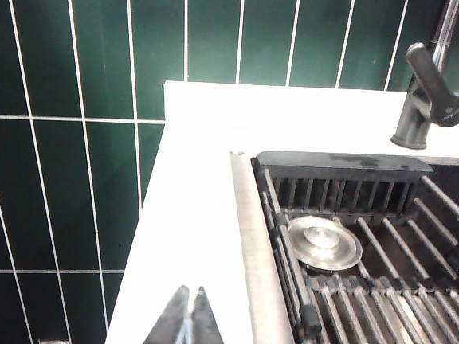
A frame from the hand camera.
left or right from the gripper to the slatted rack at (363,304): right
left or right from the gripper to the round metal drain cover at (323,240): right
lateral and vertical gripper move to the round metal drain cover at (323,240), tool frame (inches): 4.3 right; 7.5 down
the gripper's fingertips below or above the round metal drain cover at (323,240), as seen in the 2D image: below
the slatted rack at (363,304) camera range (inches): 13.1
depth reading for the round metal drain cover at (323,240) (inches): 15.3
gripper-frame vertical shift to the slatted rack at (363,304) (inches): 8.0 down
